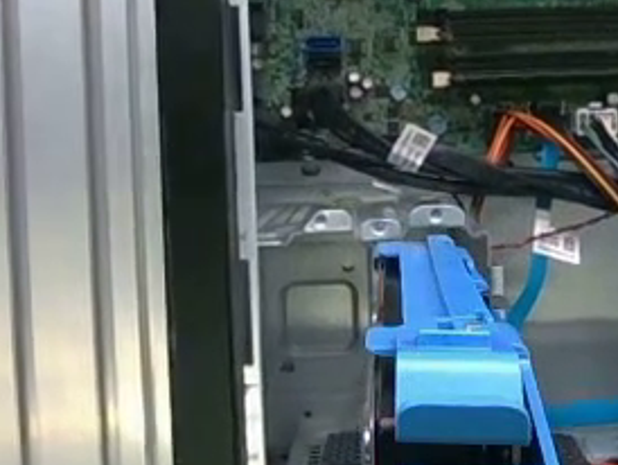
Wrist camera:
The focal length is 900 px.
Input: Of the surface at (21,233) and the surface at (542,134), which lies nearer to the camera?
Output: the surface at (542,134)
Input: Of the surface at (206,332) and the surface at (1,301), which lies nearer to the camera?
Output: the surface at (206,332)
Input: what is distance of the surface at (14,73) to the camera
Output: approximately 44.3 cm
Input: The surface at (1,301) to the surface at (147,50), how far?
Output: approximately 14.2 cm
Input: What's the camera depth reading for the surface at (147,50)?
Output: approximately 43.8 cm
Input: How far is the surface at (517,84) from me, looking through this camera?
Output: approximately 40.3 cm
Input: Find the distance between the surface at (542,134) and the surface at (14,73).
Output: approximately 25.5 cm
